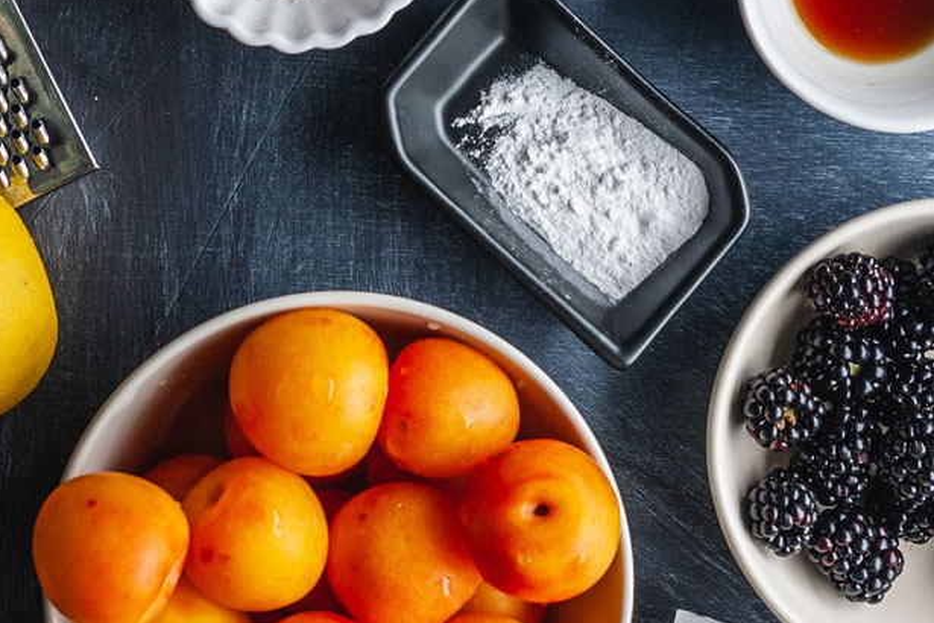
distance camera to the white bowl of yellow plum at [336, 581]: 424 mm
